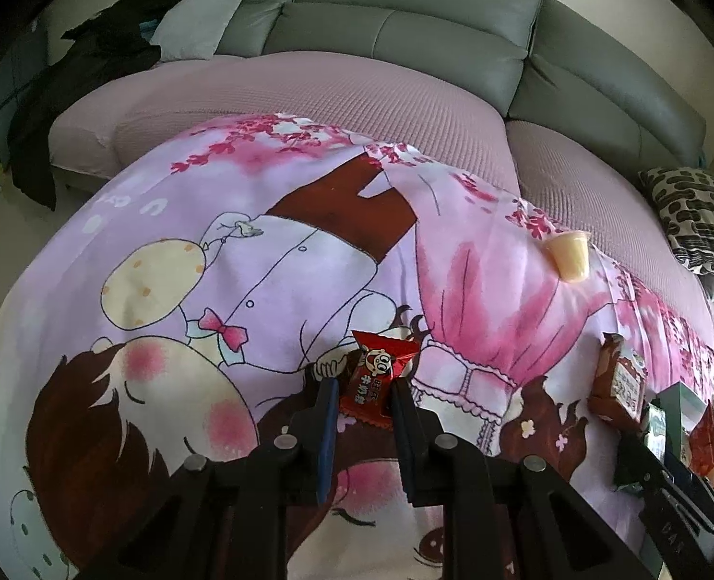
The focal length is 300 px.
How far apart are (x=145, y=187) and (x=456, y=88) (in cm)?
72.0

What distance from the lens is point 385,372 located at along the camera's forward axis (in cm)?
10.9

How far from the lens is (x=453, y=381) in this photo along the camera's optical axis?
0.139 meters

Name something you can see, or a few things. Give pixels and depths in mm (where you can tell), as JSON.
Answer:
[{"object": "cloth", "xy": [276, 250], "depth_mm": 158}, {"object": "pink-covered grey sofa", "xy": [410, 44]}, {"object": "small red candy packet", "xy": [374, 382], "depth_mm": 108}]

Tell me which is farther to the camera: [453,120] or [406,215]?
[453,120]

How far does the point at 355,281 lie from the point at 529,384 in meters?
0.117

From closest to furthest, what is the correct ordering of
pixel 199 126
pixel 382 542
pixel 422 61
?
pixel 382 542 → pixel 199 126 → pixel 422 61

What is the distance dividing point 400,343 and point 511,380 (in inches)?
3.17

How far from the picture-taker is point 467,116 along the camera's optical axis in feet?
1.471

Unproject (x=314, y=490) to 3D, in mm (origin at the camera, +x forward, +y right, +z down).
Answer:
(57, -10, 47)

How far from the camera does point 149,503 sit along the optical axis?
40 millimetres

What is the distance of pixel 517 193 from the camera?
347 millimetres

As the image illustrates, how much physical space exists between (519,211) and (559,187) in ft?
0.651

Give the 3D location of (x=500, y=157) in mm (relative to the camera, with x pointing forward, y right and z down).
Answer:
(385, 219, -209)

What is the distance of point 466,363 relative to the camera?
146 mm

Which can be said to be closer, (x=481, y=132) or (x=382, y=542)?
(x=382, y=542)

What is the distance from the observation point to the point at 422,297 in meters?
0.160

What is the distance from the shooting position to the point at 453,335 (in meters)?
0.153
